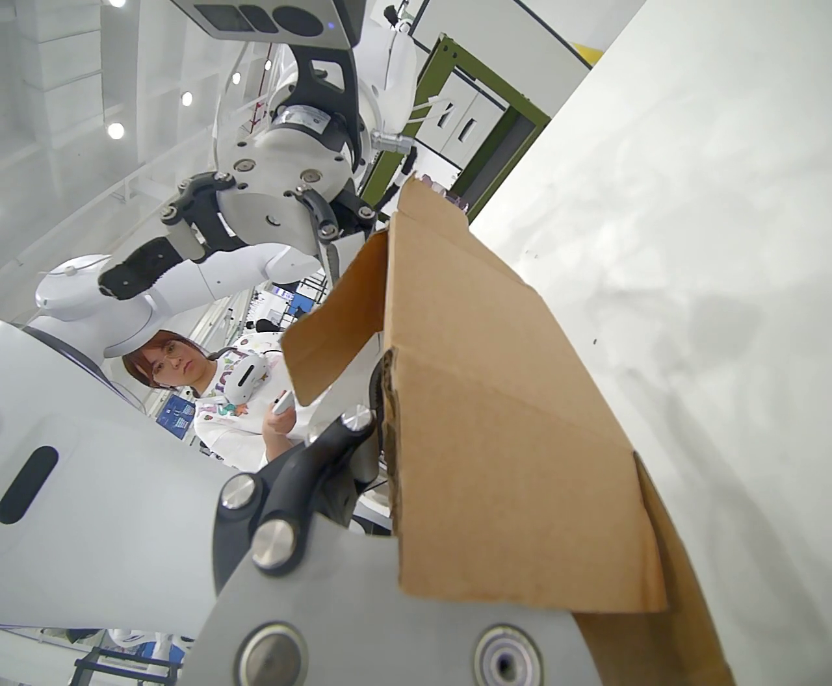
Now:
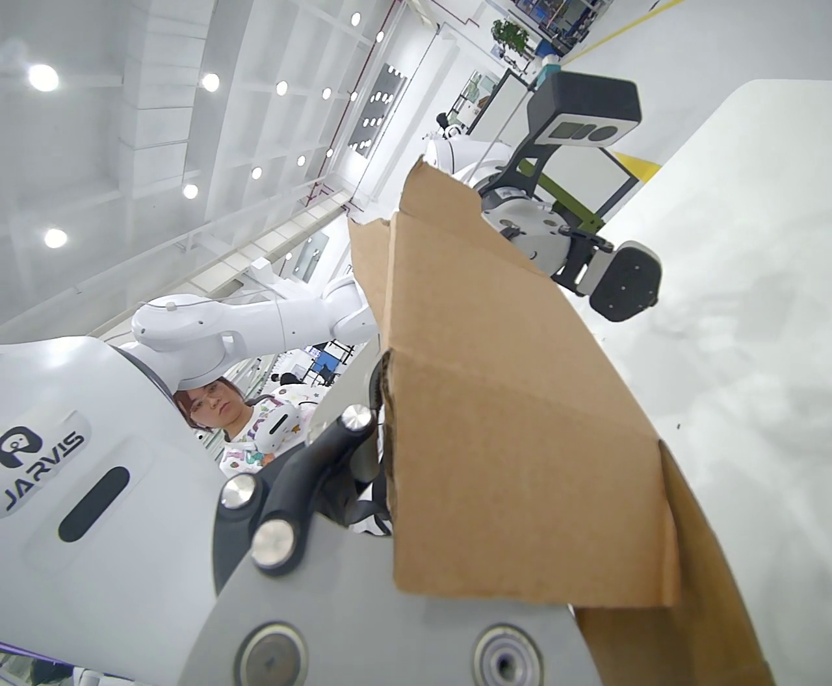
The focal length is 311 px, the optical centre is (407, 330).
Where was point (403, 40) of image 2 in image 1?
out of view
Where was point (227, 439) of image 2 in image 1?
[196, 395]
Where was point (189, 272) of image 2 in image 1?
[134, 225]
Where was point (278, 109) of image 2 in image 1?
hidden
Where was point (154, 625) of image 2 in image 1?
[120, 582]
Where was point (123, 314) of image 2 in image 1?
hidden
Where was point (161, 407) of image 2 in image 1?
[79, 381]
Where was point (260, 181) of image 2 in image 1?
[193, 108]
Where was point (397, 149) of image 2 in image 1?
hidden
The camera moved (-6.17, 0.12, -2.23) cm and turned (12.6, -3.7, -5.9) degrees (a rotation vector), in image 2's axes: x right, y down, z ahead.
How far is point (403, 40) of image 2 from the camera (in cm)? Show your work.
Match in image 1: out of view, so can't triangulate
Depth by eye ≈ 532.2 cm
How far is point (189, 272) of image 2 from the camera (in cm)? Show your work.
Match in image 1: (134, 225)
Lens distortion: too large to triangulate
Depth by eye ≈ 523.7 cm
